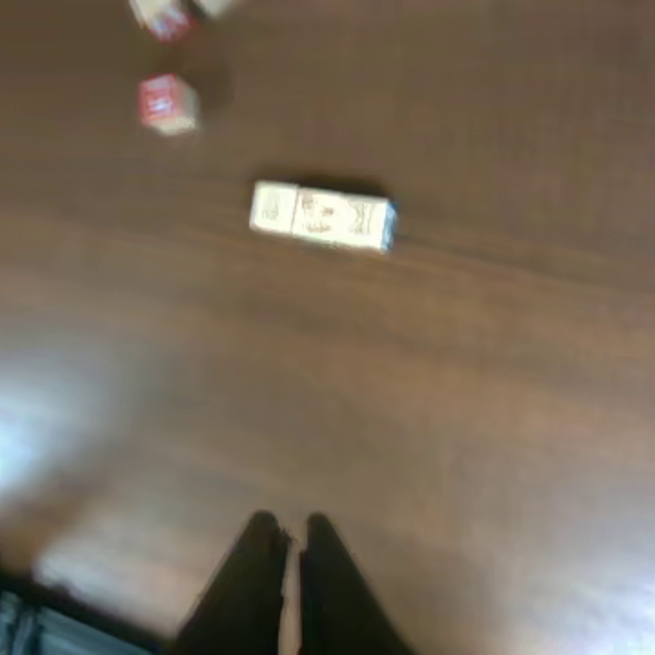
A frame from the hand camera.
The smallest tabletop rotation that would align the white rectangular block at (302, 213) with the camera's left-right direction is 13°.
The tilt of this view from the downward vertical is 15°.
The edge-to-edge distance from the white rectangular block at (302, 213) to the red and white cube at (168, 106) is 8.4 cm.
